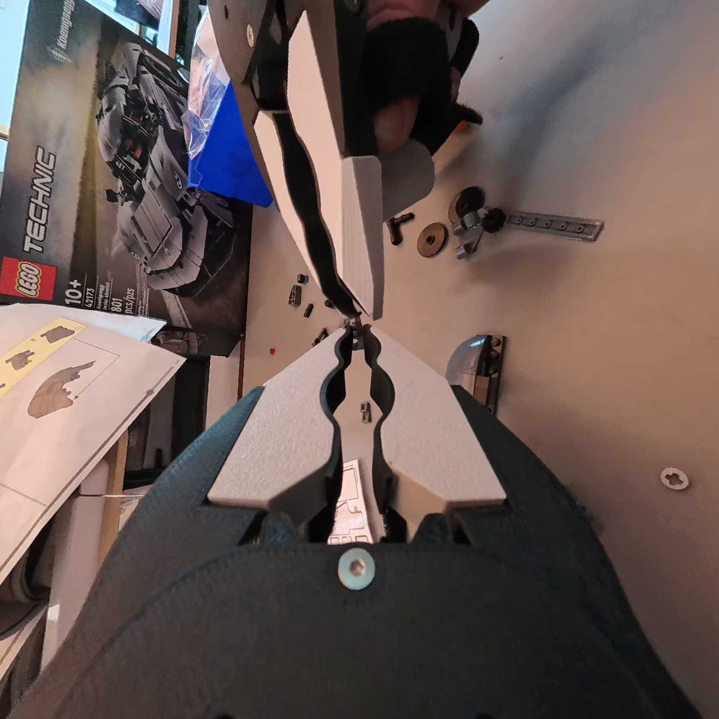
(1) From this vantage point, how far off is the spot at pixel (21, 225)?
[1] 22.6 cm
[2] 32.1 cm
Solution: 2
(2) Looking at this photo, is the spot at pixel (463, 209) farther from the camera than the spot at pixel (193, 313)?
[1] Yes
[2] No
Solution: 2
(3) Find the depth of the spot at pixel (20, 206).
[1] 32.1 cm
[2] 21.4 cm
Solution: 1
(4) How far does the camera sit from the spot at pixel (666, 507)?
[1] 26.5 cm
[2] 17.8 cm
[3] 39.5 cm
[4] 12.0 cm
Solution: 4
